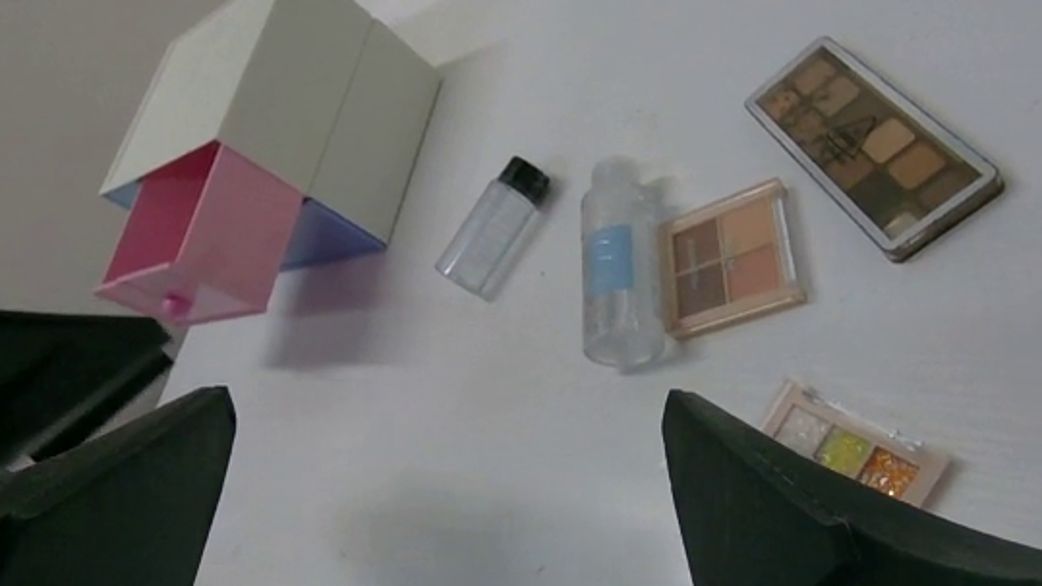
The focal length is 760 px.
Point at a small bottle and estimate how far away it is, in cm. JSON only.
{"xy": [480, 254], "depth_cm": 48.8}
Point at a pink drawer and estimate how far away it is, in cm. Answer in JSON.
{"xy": [209, 229], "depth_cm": 51.5}
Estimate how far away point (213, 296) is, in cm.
53.1
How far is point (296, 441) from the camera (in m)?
0.588
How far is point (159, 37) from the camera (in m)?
0.879
